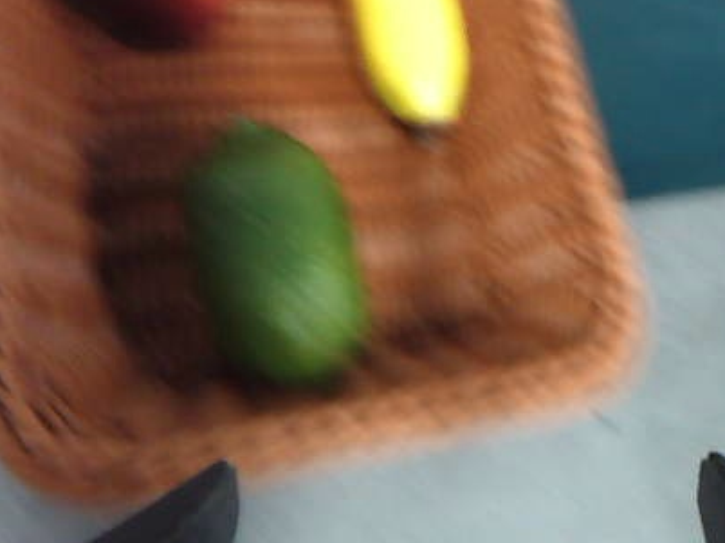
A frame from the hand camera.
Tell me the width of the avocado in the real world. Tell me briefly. The avocado is roughly 48mm across.
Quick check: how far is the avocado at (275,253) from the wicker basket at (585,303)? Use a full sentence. The real-world distance between the avocado and the wicker basket is approximately 105mm.
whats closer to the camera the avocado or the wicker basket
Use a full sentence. Checking the avocado against the wicker basket, the one with less depth is the avocado.
